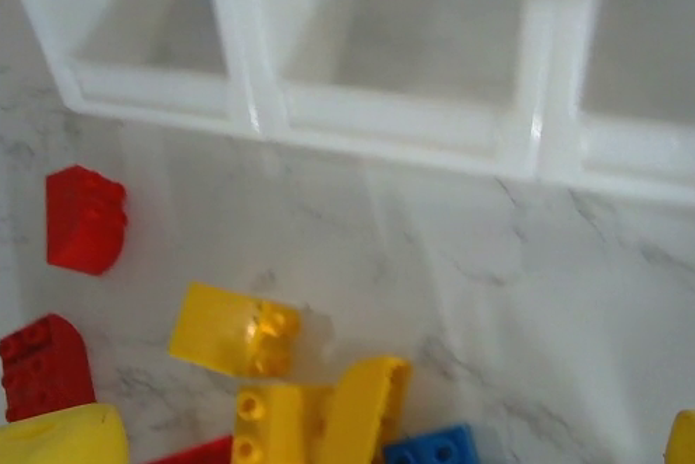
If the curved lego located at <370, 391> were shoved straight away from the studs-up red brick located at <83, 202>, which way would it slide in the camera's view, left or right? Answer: right
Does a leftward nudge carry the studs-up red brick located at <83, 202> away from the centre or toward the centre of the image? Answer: away from the centre
